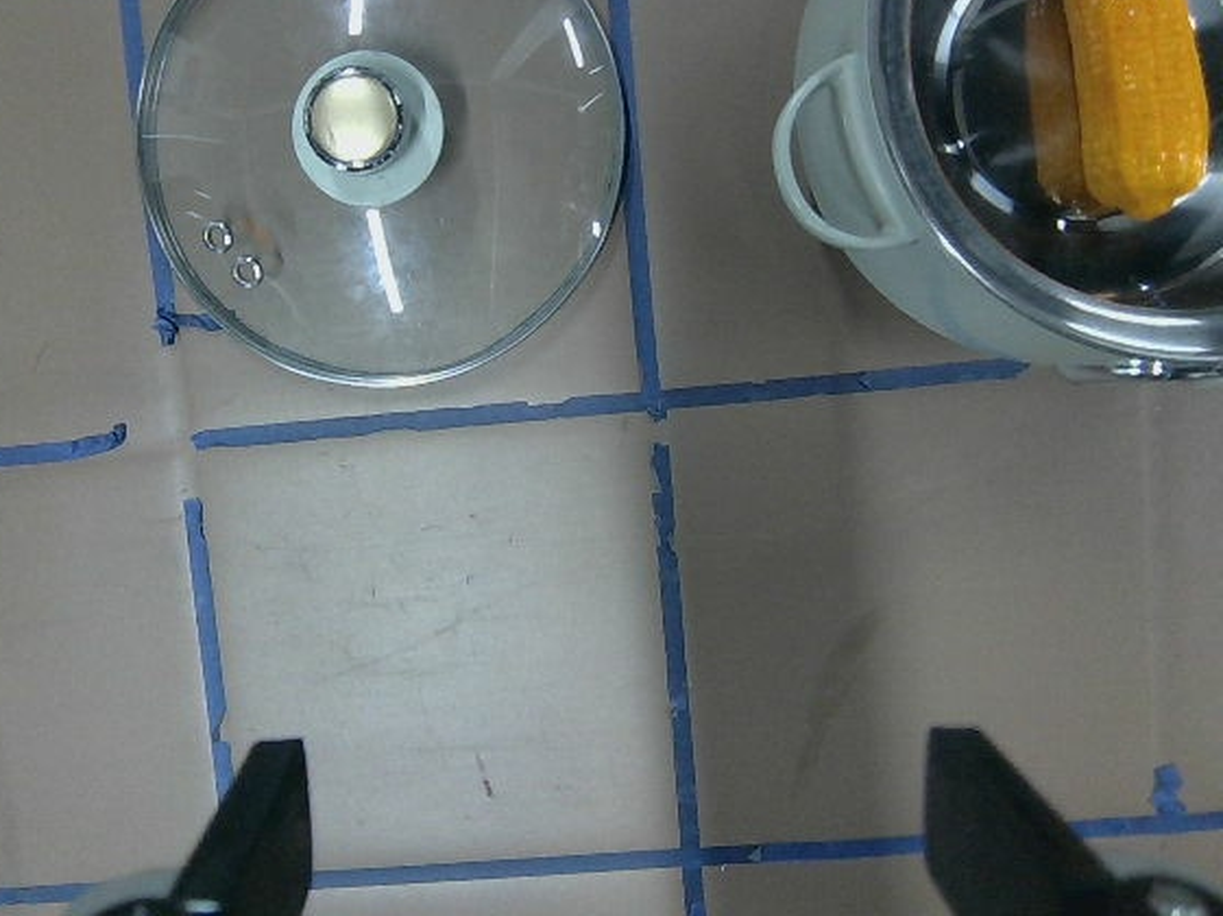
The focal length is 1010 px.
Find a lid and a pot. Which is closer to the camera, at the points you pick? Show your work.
Lid: at (480, 240), depth ≈ 49.9 cm
Pot: at (855, 199), depth ≈ 38.4 cm
Compare the depths: 38.4 < 49.9
Closer to the camera: pot
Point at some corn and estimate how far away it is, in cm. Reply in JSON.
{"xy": [1134, 44], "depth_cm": 39.3}
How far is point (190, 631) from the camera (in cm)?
52.6
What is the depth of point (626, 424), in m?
0.50
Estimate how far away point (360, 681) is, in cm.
52.4
